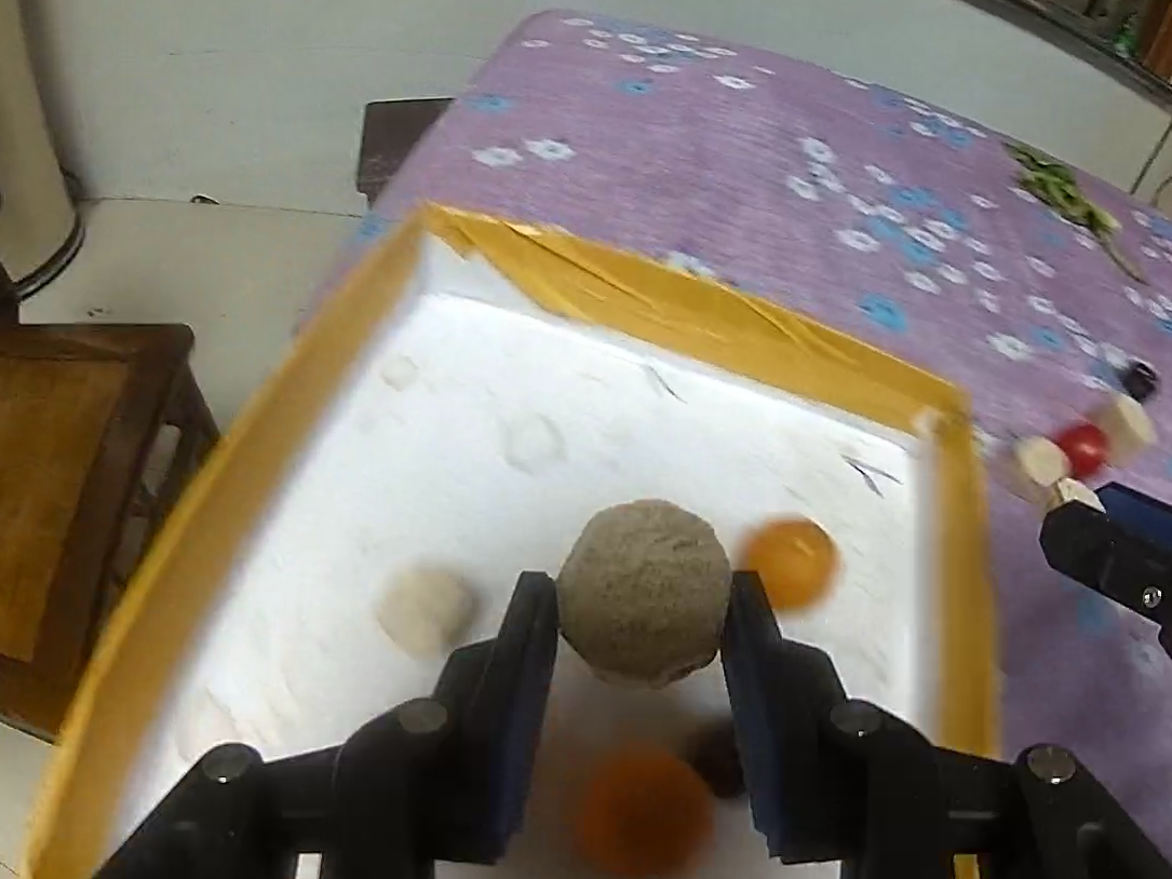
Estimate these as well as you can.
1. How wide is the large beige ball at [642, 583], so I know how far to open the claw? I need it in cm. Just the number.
2.8
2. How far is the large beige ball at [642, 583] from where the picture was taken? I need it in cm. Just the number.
10.4
